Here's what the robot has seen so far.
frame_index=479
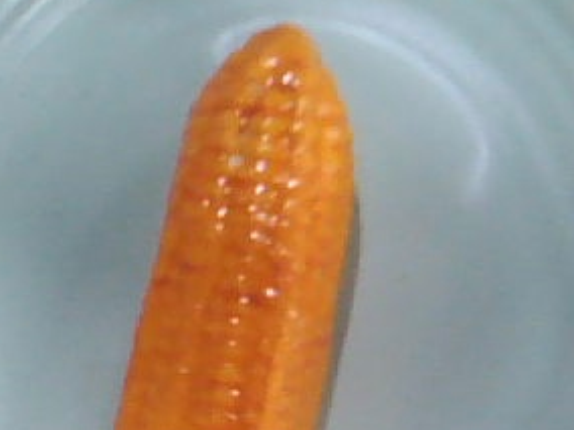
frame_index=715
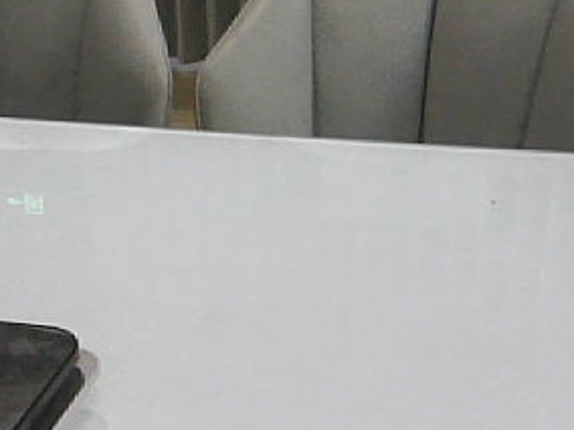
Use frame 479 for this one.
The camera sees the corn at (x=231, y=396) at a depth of 0.19m.
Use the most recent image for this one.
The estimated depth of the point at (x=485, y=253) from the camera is 0.66m.
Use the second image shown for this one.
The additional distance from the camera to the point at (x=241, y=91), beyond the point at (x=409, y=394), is 0.61m.
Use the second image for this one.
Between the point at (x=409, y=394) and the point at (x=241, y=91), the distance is 0.66m.
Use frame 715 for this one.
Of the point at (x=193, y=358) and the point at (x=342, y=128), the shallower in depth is the point at (x=193, y=358).
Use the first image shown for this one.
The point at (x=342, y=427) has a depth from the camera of 0.22m.
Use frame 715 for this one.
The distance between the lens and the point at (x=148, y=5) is 1.14m.
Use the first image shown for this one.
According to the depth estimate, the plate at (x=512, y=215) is 0.22m from the camera.
